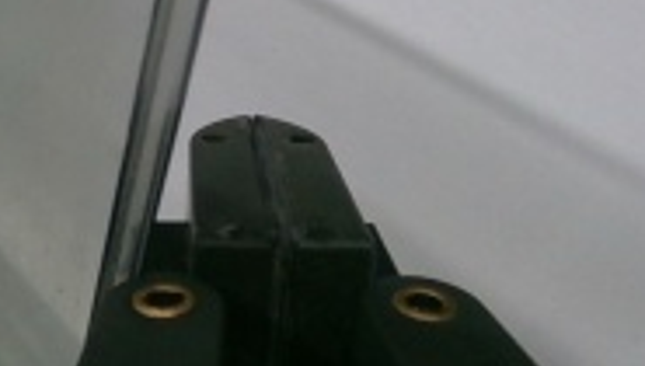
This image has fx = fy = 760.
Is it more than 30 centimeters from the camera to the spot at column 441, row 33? No
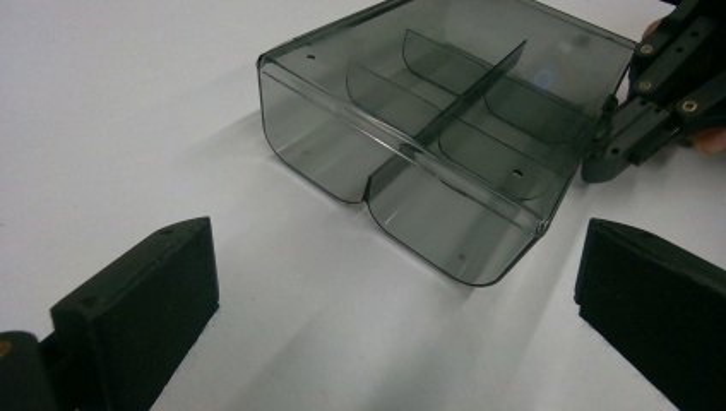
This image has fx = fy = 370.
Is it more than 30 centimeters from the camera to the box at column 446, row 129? No
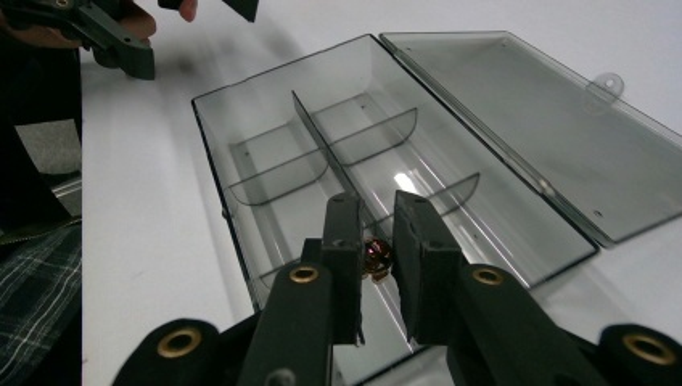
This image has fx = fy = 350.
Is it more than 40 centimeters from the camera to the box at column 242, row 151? No
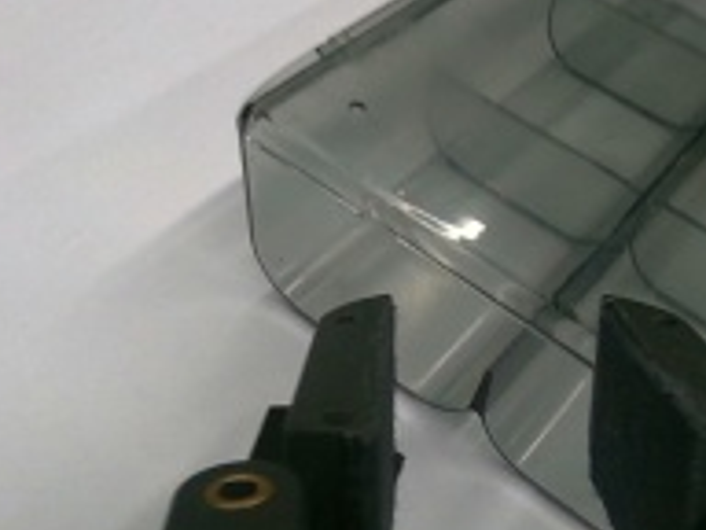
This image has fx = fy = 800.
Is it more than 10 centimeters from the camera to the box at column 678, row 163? Yes
